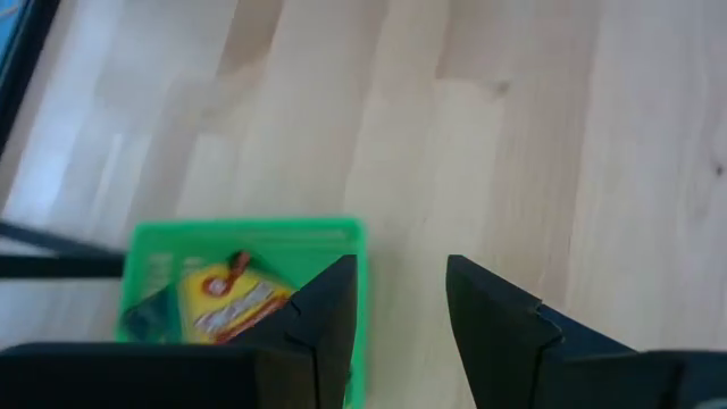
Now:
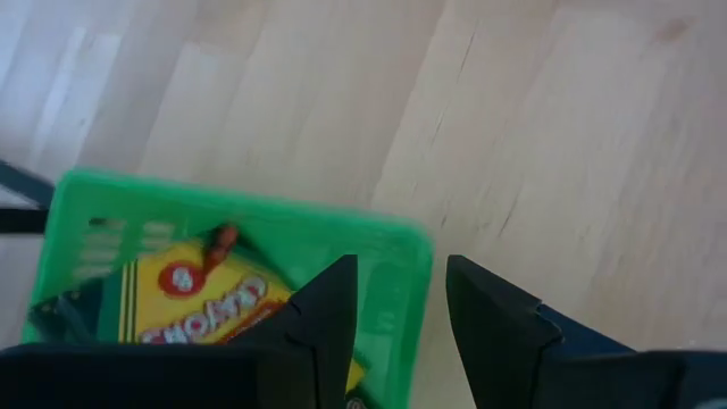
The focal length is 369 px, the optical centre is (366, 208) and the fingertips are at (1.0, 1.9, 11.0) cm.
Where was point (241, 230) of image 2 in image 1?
[252, 252]
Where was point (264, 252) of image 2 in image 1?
[268, 263]
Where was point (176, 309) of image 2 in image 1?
[215, 304]
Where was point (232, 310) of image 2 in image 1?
[251, 303]
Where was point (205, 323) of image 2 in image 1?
[234, 312]
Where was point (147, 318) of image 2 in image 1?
[197, 312]
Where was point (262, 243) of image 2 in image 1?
[266, 257]
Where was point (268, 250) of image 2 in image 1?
[270, 260]
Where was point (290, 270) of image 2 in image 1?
[287, 273]
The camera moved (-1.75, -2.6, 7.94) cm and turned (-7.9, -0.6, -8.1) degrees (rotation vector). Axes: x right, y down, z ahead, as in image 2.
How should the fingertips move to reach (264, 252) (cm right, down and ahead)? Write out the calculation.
In image 1: (268, 263)
Lens distortion: small
Corrected for the turn = (268, 263) rotated by (7.9, 0.6, 8.1) degrees = (270, 198)
Parallax in y = 198 - 252 = -54 px
Pixels from centre = 198 - 208 = -10 px
Depth = (focal length * move down - pixels from centre * move ahead) / parallax = (369 * (-2.6) - (-10) * 7.94) / (-54) = (-959.4 - (-79.4)) / (-54) = -880 / (-54) = 16.3 cm
Right of the camera = (x - centre x) * depth / focal length = (264 - 366) * 16.3 / 369 = -4.5 cm
Down from the camera = (y - centre y) * depth / focal length = (252 - 208) * 16.3 / 369 = 1.9 cm
From the fingertips = (right, down, depth) - fingertips = (-4.5, 1.9, 16.3) - (1.0, 1.9, 11.0) = (-5.5, 0.0, 5.3) cm
Between the fingers? no
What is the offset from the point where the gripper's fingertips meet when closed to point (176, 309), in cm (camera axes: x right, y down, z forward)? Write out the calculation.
In image 1: (215, 304)
Lens distortion: small
Corrected for the turn = (215, 304) rotated by (7.9, 0.6, 8.1) degrees = (215, 230)
Parallax in y = 230 - 309 = -79 px
Pixels from centre = 230 - 208 = 22 px
Depth = (focal length * move down - pixels from centre * move ahead) / parallax = (369 * (-2.6) - 22 * 7.94) / (-79) = (-959.4 - 174.68) / (-79) = -1134.08 / (-79) = 14.4 cm
Right of the camera = (x - centre x) * depth / focal length = (176 - 366) * 14.4 / 369 = -7.4 cm
Down from the camera = (y - centre y) * depth / focal length = (309 - 208) * 14.4 / 369 = 3.9 cm
From the fingertips = (right, down, depth) - fingertips = (-7.4, 3.9, 14.4) - (1.0, 1.9, 11.0) = (-8.4, 2.0, 3.4) cm
Between the fingers? no
